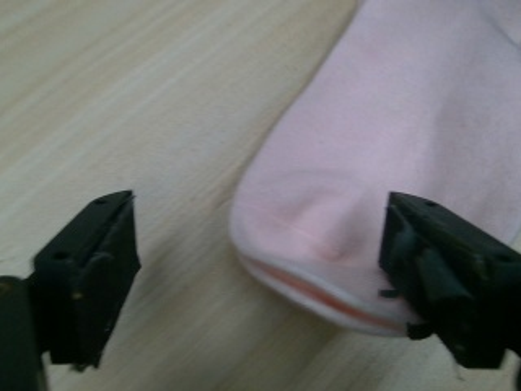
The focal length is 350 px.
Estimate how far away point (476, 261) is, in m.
0.063
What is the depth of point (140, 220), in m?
0.119
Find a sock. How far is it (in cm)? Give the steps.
Location: (427, 114)
Edge pixels: (304, 91), (516, 232)
Size in pixels = sqrt((516 - 304)^2 + (232 - 91)^2) = 255 px
True size: about 8.7 cm
Depth = focal length * true size / size in pixels = 350 * 8.7 / 255 = 11.9 cm
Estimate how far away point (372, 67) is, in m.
0.138
